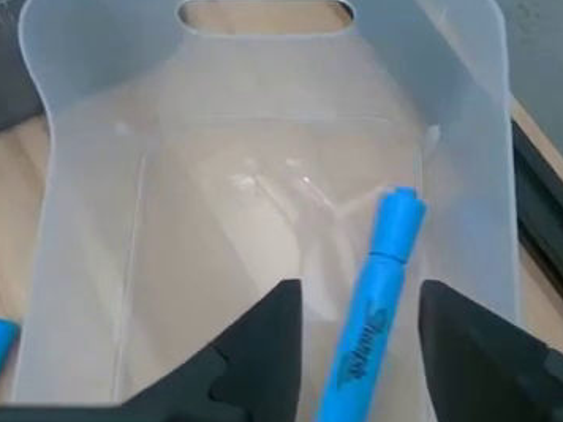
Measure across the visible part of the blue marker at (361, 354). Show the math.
True span ~ 1.6 cm
Opposite edges: (337, 347), (381, 360)
Apparent span = sqrt((381 - 337)**2 + (360 - 347)**2) = 46 px
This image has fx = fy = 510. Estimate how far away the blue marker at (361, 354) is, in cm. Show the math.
Distance = focal length * true span / apparent span = 510 * 1.6 / 46 = 17.7 cm
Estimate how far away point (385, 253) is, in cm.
19.0
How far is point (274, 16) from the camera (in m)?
0.24
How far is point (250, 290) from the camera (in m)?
0.21
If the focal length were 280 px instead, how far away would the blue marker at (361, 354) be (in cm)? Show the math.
Distance = focal length * true span / apparent span = 280 * 1.6 / 46 = 9.7 cm
